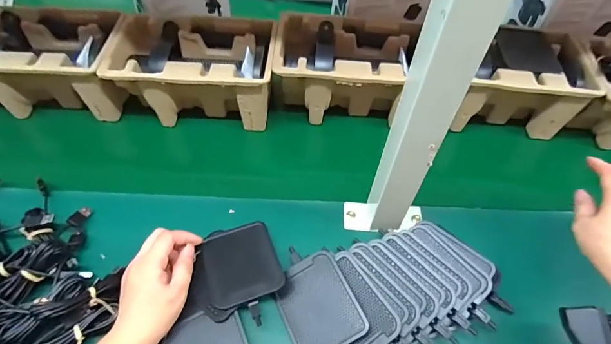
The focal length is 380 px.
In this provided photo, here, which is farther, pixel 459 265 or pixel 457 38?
pixel 459 265

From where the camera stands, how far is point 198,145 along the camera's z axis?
600mm

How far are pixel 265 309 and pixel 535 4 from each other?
2.124ft

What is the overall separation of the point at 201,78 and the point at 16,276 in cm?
30.3

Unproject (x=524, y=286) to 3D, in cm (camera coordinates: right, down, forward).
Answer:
(25.5, 13.4, 43.6)

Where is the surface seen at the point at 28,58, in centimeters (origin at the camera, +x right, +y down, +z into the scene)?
(-36.4, -14.8, 49.3)

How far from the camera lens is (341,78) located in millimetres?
503

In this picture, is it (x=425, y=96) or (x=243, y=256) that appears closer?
(x=425, y=96)

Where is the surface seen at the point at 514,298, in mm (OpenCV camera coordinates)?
(238, 145, 429)

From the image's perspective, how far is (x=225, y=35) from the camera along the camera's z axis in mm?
573

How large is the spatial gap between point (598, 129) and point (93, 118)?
0.771 m

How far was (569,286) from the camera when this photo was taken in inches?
16.40

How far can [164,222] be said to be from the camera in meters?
0.484

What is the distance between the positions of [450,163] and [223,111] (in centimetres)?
38.9

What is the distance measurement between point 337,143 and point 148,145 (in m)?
0.298

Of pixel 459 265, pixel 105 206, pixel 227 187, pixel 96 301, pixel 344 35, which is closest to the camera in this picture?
pixel 96 301

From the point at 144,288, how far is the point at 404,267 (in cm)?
26.9

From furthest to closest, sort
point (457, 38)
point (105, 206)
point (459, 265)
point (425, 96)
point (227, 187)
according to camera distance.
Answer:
point (227, 187), point (105, 206), point (459, 265), point (425, 96), point (457, 38)

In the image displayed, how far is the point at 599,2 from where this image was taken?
0.591m

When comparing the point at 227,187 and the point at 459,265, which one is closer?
the point at 459,265

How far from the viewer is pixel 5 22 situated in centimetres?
54.5

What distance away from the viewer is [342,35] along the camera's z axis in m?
0.551

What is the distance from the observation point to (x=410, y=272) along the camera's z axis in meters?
0.413
